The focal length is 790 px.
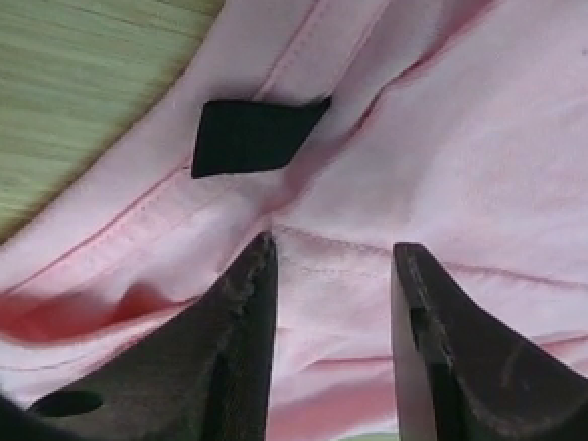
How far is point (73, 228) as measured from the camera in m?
0.149

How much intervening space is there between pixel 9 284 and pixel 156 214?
0.036m

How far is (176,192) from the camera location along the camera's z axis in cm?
14.2

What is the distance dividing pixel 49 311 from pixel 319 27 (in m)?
0.089

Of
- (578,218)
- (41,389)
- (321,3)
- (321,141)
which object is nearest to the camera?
(321,3)

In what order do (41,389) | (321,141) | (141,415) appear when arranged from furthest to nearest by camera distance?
(41,389) → (321,141) → (141,415)

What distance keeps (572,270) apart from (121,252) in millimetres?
105

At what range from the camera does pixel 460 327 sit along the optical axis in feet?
0.320

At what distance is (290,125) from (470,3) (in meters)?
0.035

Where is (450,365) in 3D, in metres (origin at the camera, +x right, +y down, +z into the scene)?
(0.017, 0.016, 0.086)

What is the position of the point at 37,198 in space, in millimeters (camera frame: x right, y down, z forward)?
(-46, -4, 145)

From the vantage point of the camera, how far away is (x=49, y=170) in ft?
0.456

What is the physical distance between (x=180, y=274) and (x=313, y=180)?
40mm

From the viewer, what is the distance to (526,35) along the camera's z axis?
0.378ft

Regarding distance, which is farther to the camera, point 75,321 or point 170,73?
point 75,321

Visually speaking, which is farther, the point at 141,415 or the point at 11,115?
the point at 11,115

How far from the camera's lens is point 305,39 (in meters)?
0.115

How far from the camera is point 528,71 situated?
4.84 inches

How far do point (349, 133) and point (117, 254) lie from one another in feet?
0.174

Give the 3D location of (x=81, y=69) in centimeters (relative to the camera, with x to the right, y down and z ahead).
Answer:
(-3.1, -2.3, 11.9)

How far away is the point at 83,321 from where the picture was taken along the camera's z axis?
6.70 inches

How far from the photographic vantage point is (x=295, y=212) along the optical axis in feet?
0.486
